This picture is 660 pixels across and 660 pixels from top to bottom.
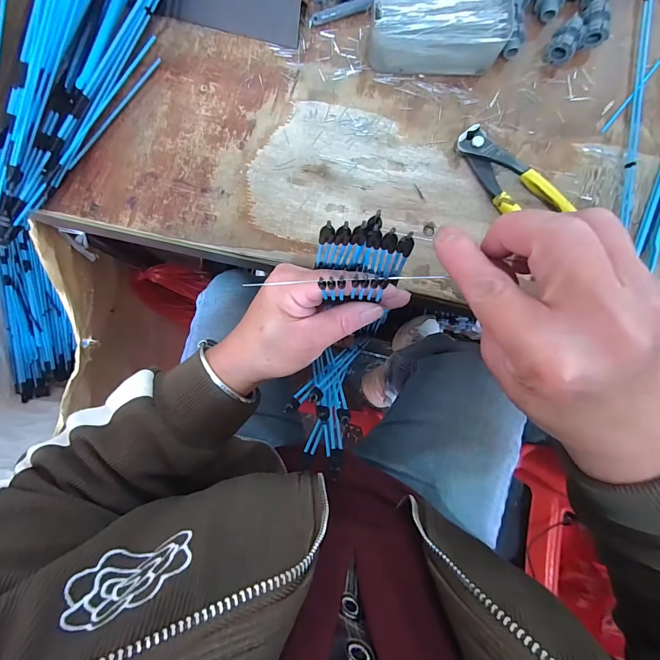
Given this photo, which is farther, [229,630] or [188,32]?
[188,32]

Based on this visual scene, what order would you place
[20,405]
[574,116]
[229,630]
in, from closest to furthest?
[229,630], [574,116], [20,405]

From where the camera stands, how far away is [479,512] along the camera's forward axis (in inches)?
16.17

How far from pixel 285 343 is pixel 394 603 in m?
0.138

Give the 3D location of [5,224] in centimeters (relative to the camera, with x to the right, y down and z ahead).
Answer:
(-27.0, -8.8, 27.3)

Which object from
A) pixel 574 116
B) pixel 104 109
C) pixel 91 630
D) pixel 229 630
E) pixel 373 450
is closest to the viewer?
pixel 229 630

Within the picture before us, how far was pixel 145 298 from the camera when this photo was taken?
1.850ft

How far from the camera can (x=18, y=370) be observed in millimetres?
607

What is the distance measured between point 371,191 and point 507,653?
0.977ft

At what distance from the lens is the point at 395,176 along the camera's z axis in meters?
0.319

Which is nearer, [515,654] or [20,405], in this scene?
[515,654]

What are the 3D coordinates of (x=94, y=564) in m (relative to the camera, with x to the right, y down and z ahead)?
(-0.108, 0.106, 0.164)

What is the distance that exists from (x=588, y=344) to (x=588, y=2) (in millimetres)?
403

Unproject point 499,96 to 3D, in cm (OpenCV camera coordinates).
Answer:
(15.7, -22.0, 33.1)

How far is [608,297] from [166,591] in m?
0.202

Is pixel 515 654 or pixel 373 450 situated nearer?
pixel 515 654

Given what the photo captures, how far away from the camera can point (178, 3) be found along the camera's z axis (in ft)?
1.023

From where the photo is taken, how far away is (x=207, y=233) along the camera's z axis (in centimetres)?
30.4

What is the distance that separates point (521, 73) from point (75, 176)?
1.394 ft

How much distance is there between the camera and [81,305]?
0.366 m

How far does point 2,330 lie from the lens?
0.611 meters

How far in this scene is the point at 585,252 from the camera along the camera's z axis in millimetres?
132

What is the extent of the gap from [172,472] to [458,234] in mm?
236
